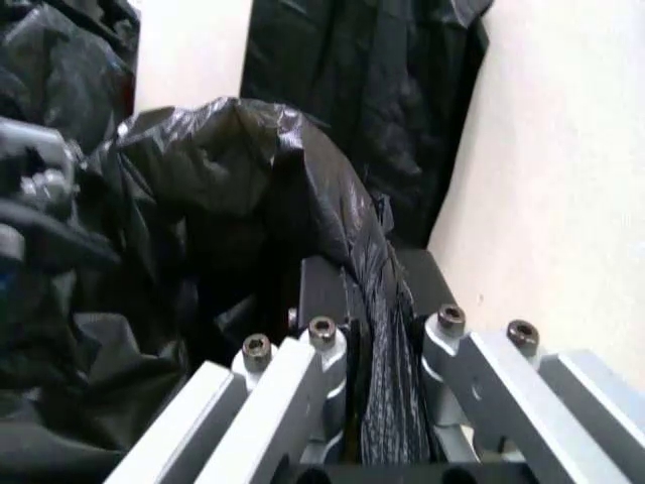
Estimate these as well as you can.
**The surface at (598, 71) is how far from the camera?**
Around 30.8 centimeters.

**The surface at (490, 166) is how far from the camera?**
Around 36.7 centimeters.

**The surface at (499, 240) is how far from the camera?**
Around 36.8 centimeters.

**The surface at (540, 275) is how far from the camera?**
Around 35.0 centimeters.

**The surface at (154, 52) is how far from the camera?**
Around 68.7 centimeters.

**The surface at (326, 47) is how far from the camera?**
Around 39.9 centimeters.

